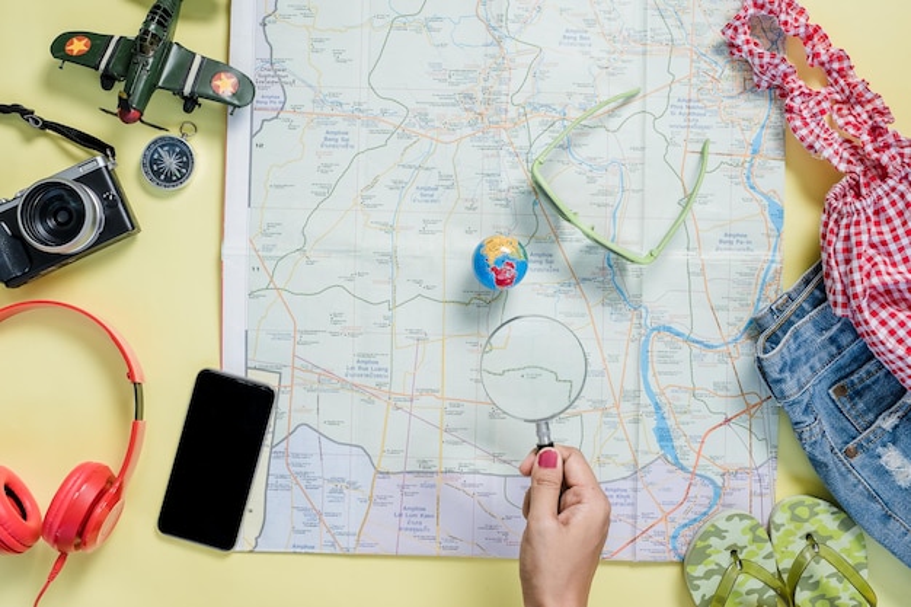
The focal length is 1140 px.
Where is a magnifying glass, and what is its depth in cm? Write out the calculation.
Location: (533, 370)
Edges: (524, 316), (546, 446)
Apparent span = √((546 − 524)² + (446 − 316)²) = 132 px
Physical span ≈ 10.7 cm
Depth = focal length × physical span ÷ apparent span = 1140 × 10.7 ÷ 132 = 92.4 cm
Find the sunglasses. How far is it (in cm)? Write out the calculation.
Location: (588, 226)
Edges: (547, 146), (671, 237)
Apparent span = √((671 − 547)² + (237 − 146)²) = 154 px
Physical span ≈ 12.8 cm
Depth = focal length × physical span ÷ apparent span = 1140 × 12.8 ÷ 154 = 94.8 cm
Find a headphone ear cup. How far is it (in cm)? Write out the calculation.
Location: (83, 508)
Edges: (58, 549), (108, 467)
Apparent span = √((108 − 58)² + (549 − 467)²) = 96 px
Physical span ≈ 7.7 cm
Depth = focal length × physical span ÷ apparent span = 1140 × 7.7 ÷ 96 = 91.4 cm
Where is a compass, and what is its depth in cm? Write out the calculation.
Location: (169, 159)
Edges: (154, 185), (191, 123)
Apparent span = √((191 − 154)² + (185 − 123)²) = 72 px
Physical span ≈ 6.1 cm
Depth = focal length × physical span ÷ apparent span = 1140 × 6.1 ÷ 72 = 96.6 cm
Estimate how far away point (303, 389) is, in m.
0.965
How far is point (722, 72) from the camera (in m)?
0.973
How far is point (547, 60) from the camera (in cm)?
97.0
